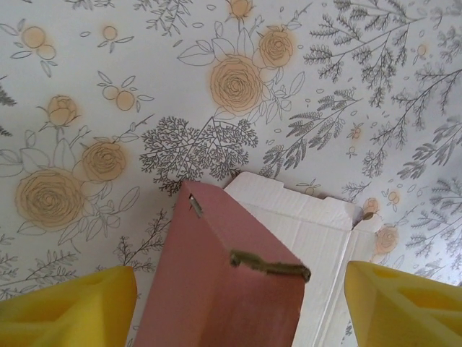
Question: 5 centimetres forward along the gripper axis — would that still leave it short of the creased whitish cardboard seen at (313, 225)? Write 1 for yes and 0 for no.
Answer: 1

Question: Left or right: which way must the jaws travel to line up with the creased whitish cardboard seen at (313, 225)?
Answer: Right.

Question: Where along the depth axis is the paper box seen at (207, 301), counting from the camera?
Answer: 8.3 centimetres.

Question: Find the left/right offset of the paper box seen at (207, 301) relative to the tips of the gripper.
Answer: 0.9 centimetres left.

